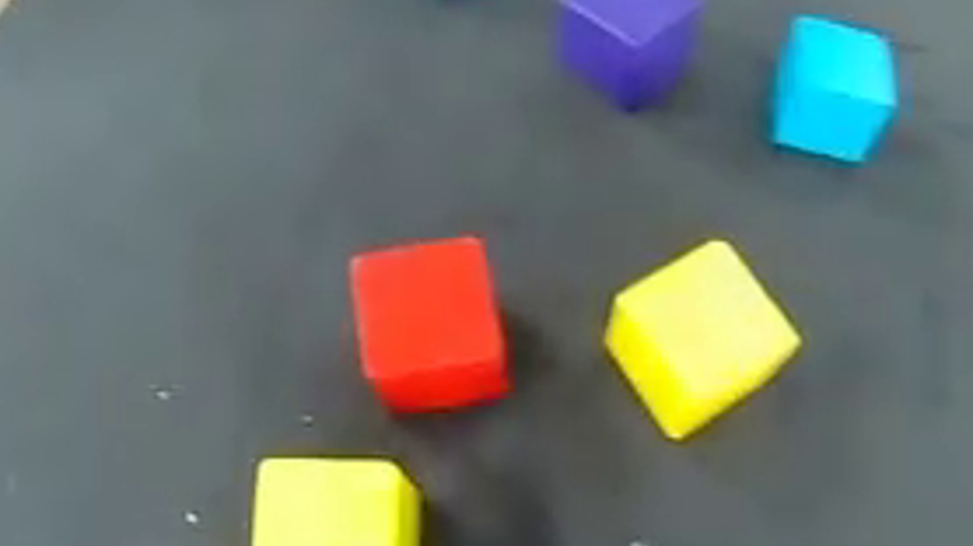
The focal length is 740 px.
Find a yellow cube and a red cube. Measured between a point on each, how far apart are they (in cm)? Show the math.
Yellow cube: pixel (698, 334), depth ≈ 15.9 cm
Red cube: pixel (425, 316), depth ≈ 16.1 cm
Gap in the image plane ≈ 6.0 cm
Depth gap = 16.1 − 15.9 = 0.2 cm
Total distance = √(gap in the image plane² + depth gap²) = √(6.0² + 0.2²) = 6.0 cm
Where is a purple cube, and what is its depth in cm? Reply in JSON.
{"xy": [628, 19], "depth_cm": 19.4}
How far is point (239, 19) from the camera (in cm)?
23.8
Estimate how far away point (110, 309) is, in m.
0.196
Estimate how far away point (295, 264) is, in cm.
20.0
